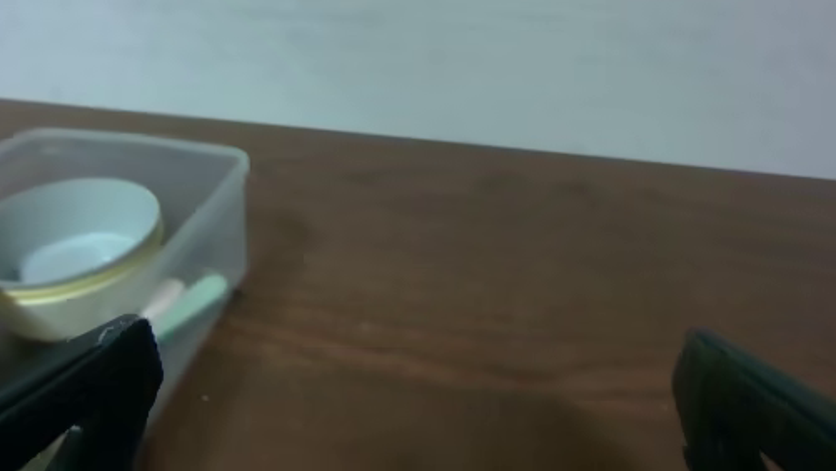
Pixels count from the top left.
Laterally, the container located at (192,172) lies away from the gripper tips by 6.2in to the left.
The approach depth from the fingertips to the container located at (192,172) is about 11.0in.
